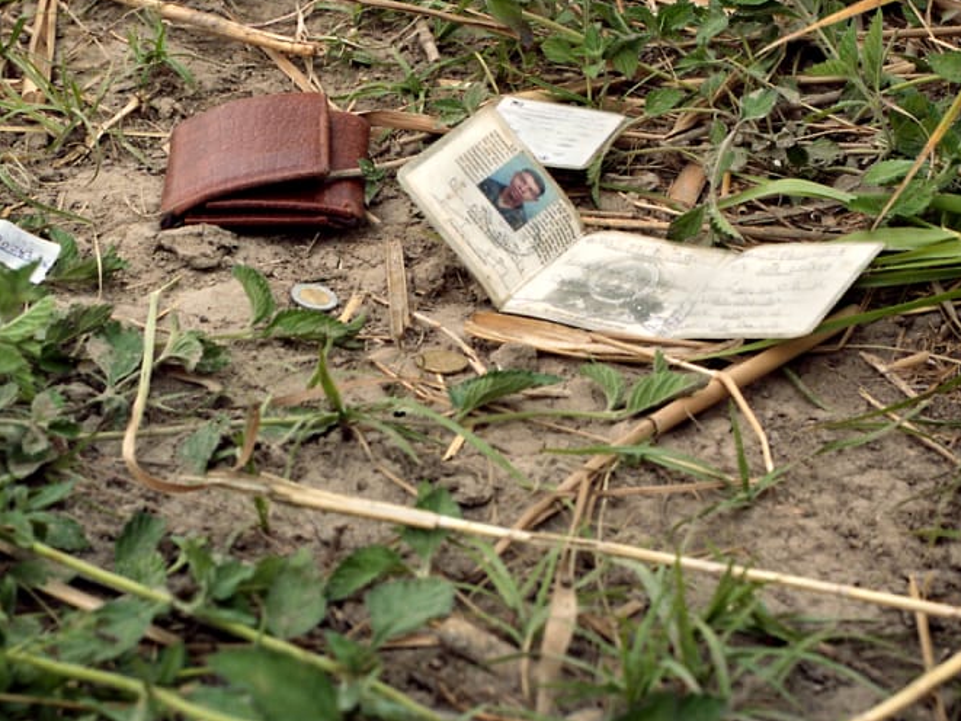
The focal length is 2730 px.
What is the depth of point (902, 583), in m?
1.177
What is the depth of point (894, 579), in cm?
117.9
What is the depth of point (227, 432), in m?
1.235
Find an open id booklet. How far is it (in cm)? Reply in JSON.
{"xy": [609, 263], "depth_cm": 133.6}
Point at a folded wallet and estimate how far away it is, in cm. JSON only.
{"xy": [266, 166], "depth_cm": 136.2}
